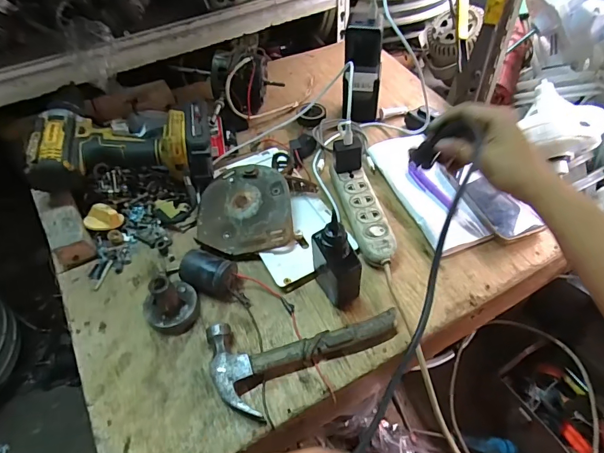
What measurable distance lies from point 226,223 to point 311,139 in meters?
0.197

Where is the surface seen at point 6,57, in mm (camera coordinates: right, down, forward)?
(-442, -254, 675)

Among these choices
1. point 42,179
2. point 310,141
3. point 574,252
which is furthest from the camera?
point 310,141

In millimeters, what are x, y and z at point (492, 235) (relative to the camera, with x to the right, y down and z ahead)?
(250, 12, 518)

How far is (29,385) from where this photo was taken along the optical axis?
0.798 meters

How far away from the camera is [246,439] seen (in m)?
0.404

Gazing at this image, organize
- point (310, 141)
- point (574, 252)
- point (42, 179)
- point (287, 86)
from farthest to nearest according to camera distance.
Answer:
point (287, 86), point (310, 141), point (42, 179), point (574, 252)

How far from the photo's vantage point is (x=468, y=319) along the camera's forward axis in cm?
50.0

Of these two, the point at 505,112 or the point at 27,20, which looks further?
the point at 27,20

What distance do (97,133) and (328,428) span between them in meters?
0.548

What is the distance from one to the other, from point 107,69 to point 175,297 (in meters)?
0.401

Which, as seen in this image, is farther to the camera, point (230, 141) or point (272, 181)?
point (230, 141)

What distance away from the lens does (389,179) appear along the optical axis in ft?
1.942

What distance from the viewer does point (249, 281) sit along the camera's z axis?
51.2 centimetres

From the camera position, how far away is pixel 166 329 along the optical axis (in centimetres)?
48.3

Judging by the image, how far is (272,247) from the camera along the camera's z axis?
0.520 metres

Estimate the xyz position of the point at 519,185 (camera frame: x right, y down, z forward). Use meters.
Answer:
(0.207, -0.039, 0.377)

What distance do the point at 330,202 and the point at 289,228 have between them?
0.259ft

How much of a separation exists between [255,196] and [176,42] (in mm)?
375

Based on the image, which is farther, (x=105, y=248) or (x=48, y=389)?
(x=48, y=389)

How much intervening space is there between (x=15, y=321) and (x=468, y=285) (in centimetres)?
81.2

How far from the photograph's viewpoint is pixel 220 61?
67.4 cm

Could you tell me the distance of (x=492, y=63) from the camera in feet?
2.128
